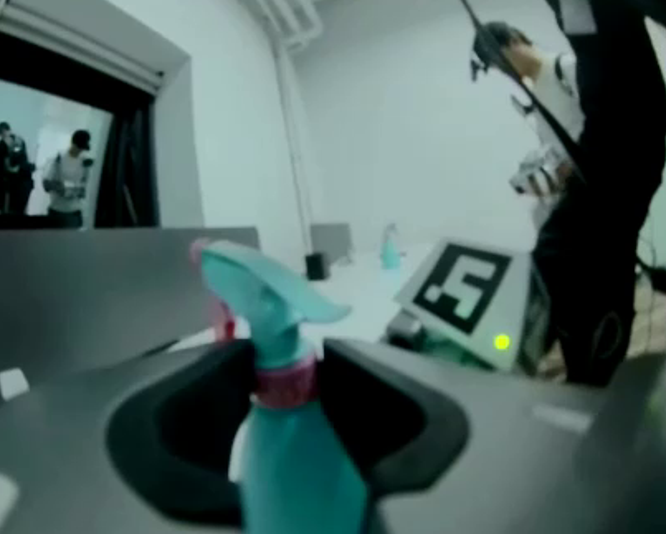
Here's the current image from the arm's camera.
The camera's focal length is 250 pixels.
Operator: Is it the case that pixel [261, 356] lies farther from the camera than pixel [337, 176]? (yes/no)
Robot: No.
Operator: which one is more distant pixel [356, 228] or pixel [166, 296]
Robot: Pixel [356, 228].
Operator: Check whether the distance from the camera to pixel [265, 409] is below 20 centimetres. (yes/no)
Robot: Yes.
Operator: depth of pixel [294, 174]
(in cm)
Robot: 173.3 centimetres.
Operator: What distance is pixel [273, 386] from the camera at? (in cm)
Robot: 9.9 centimetres.
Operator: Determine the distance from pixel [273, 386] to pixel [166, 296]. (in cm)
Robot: 45.1 centimetres.
